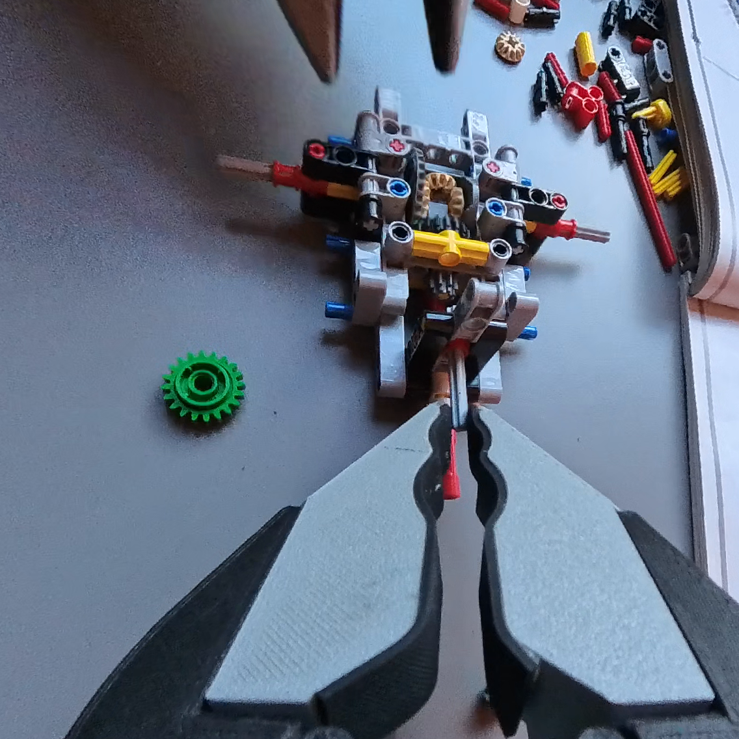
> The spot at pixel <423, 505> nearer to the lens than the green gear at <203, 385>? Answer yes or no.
yes
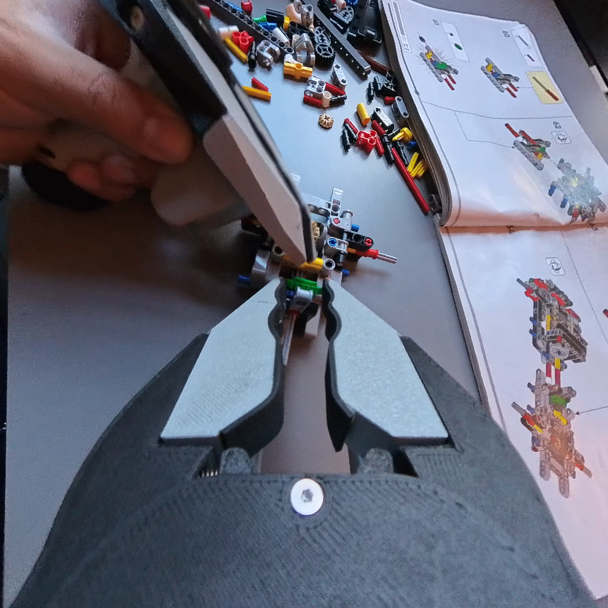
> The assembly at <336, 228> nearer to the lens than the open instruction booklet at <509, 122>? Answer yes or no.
yes
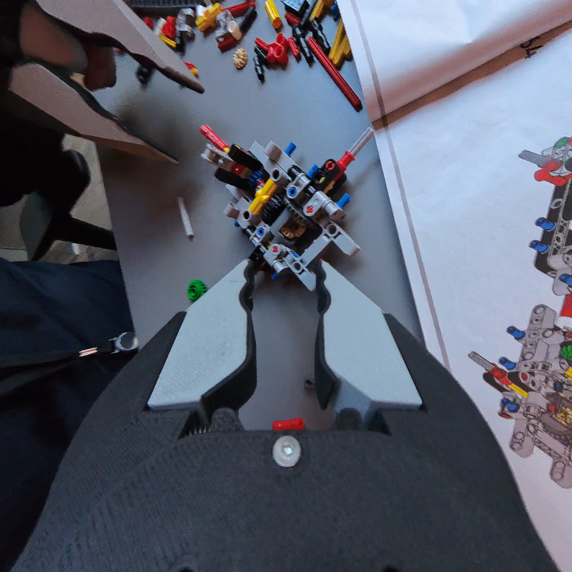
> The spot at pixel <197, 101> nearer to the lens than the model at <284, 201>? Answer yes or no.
no
